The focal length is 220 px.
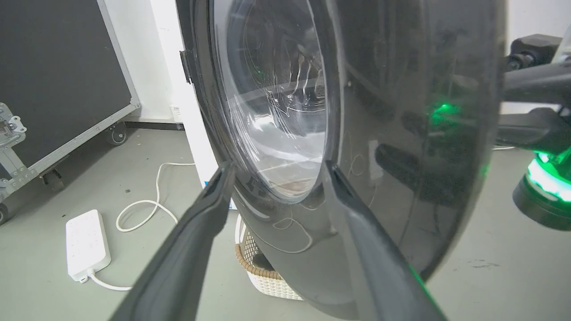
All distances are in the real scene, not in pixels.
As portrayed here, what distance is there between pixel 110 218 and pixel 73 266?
191 millimetres

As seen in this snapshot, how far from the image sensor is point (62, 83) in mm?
760

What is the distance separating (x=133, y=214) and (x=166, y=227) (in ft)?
0.50

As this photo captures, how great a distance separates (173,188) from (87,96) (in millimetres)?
538

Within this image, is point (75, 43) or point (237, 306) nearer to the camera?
point (237, 306)

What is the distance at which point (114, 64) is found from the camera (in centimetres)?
97.8

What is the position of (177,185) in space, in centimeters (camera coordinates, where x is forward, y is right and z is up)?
(83.4, -40.8, -11.5)

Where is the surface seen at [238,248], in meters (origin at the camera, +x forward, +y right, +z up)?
(0.433, -0.091, -0.187)

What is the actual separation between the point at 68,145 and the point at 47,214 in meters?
0.26

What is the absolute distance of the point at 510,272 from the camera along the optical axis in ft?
1.72

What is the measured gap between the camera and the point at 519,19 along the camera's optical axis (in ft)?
2.36

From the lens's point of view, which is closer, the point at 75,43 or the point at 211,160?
the point at 211,160

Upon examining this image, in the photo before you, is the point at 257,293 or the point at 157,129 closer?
the point at 257,293

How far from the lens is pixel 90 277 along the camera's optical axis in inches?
21.50

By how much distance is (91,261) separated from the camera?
554 millimetres

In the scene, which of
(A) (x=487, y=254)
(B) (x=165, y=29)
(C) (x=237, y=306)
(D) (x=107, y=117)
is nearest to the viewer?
(B) (x=165, y=29)

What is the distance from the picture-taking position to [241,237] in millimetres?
480

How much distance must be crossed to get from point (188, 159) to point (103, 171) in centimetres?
36.6

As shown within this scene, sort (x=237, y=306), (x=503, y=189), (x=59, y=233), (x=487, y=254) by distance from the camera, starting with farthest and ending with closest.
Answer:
1. (x=503, y=189)
2. (x=59, y=233)
3. (x=487, y=254)
4. (x=237, y=306)

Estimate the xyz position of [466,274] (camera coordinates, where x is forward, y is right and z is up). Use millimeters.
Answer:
(531, 463, -303)

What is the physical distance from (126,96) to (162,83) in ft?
0.62

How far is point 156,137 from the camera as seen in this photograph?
1.14m

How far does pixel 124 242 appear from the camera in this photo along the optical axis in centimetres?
63.4
